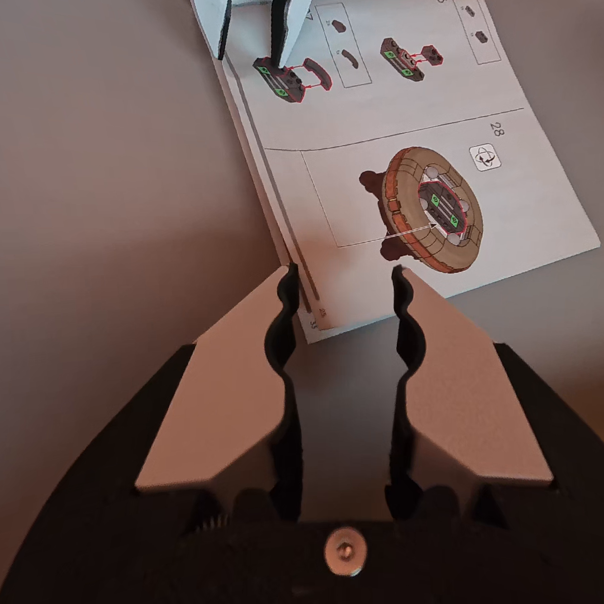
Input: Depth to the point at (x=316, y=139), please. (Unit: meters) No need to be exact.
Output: The point at (x=316, y=139) sits about 0.19 m away.
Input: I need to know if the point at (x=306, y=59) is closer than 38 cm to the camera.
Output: Yes
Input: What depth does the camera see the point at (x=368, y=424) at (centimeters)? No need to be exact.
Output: I'd estimate 16 cm.
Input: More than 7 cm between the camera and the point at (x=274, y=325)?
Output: Yes
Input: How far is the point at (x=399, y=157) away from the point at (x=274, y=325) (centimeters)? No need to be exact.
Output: Roughly 14 cm in a straight line.
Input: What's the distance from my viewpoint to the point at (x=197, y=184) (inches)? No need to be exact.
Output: That's 7 in.
